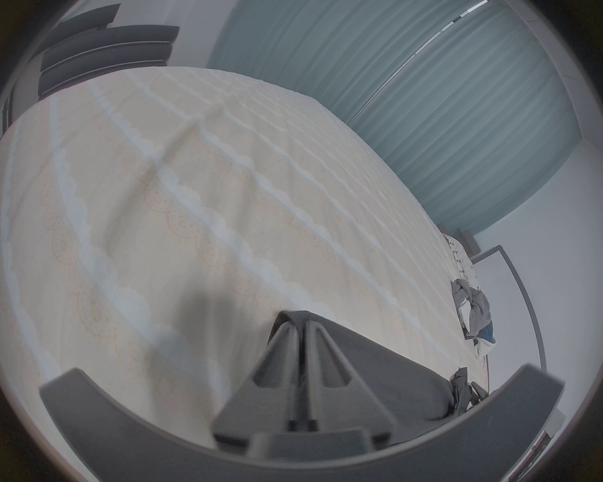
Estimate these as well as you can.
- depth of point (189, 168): 11.7 cm
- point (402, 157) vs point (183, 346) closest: point (183, 346)
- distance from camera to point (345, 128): 77.1 cm
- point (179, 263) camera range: 8.3 cm
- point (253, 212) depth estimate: 13.5 cm
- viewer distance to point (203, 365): 6.5 cm
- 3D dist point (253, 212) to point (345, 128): 91.8 cm
